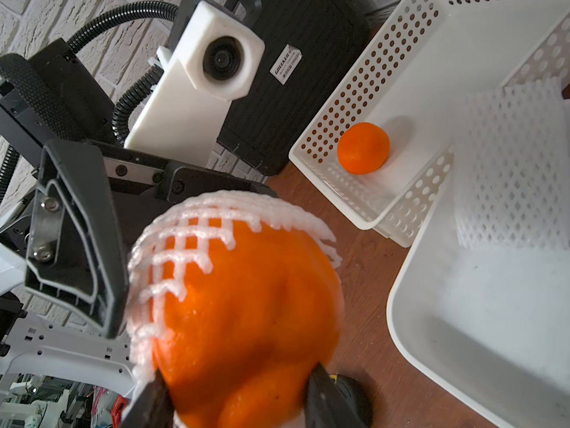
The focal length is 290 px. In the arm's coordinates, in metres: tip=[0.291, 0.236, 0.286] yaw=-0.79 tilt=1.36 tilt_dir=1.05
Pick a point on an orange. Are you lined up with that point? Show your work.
Orange: at (244, 318)
Where the gripper would land if it went straight down: (243, 380)
Error right in the image ≈ 0.016 m
Error up in the image ≈ 0.009 m
Image right, in the arm's axes = (cos(yaw), sin(yaw)) = (cos(-0.79), sin(-0.79)) = (0.704, -0.710)
Image up, in the arm's axes = (-sin(yaw), cos(yaw)) = (0.710, 0.704)
Move = error right × image right + error up × image up = 0.016 × (0.704, -0.710) + 0.009 × (0.710, 0.704) = (0.018, -0.005) m
Goal = tip + move = (0.291, 0.236) + (0.018, -0.005) = (0.309, 0.231) m
Distance to move = √(0.018² + (-0.005)²) = 0.019 m
Lined up (within 0.02 m)? 0.019 < 0.02, so yes
